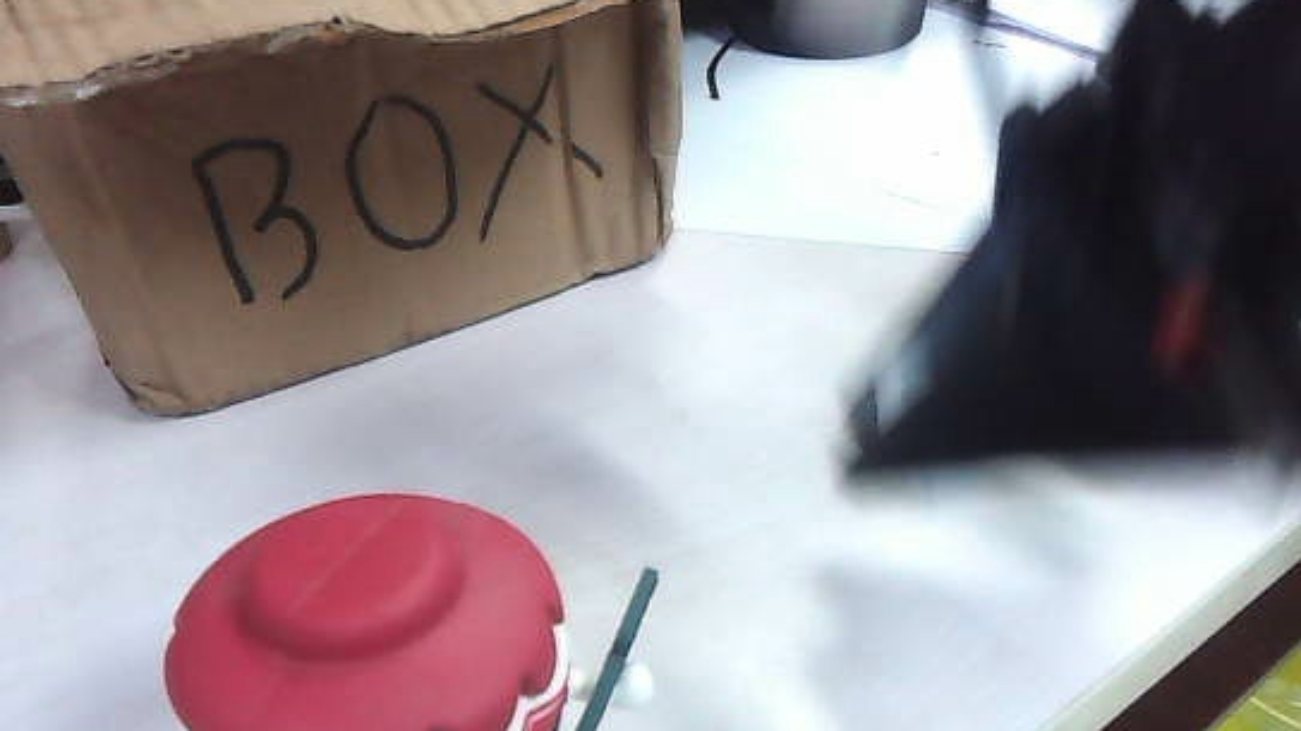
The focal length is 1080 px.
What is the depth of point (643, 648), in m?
0.256
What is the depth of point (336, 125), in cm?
30.4
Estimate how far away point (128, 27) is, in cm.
21.5
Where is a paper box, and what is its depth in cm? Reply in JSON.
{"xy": [307, 137], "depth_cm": 30.2}
